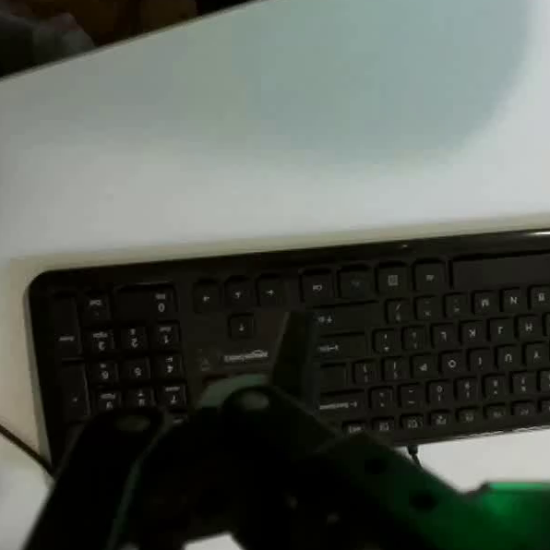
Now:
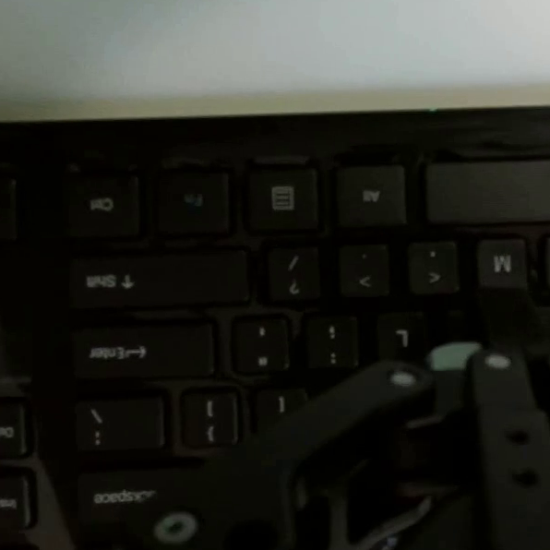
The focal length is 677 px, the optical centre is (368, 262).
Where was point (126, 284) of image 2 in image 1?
[329, 320]
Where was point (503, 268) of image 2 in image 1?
[485, 304]
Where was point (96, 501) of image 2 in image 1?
[319, 408]
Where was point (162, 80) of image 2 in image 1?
[333, 225]
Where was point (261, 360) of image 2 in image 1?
[386, 348]
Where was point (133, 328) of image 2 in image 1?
[332, 338]
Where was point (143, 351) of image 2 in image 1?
[336, 347]
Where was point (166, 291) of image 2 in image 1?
[345, 321]
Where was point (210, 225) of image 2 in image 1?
[363, 293]
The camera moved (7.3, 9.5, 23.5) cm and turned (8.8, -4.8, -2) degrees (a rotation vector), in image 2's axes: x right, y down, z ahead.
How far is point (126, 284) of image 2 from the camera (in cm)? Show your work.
In image 1: (329, 320)
Lens distortion: small
With the camera's turn undone = (329, 320) rotated by (-8.8, 4.8, 2) degrees = (382, 426)
Disparity in x = 382 - 126 = 256 px
Pixels from centre = 382 - 368 = 14 px
Depth = (focal length * move right - pixels from centre * move ahead) / disparity = (677 * 7.3 - 14 * 23.5) / 256 = (4942.1 - 329) / 256 = 4613.1 / 256 = 18.0 cm
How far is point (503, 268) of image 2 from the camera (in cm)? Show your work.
In image 1: (485, 304)
Lens distortion: small
With the camera's turn undone = (485, 304) rotated by (-8.8, 4.8, 2) degrees = (544, 417)
Disparity in y = 417 - 268 = 149 px
Pixels from centre = 417 - 262 = 155 px
Depth = (focal length * move down - pixels from centre * move ahead) / disparity = (677 * 9.5 - 155 * 23.5) / 149 = (6431.5 - 3642.5) / 149 = 2789 / 149 = 18.7 cm
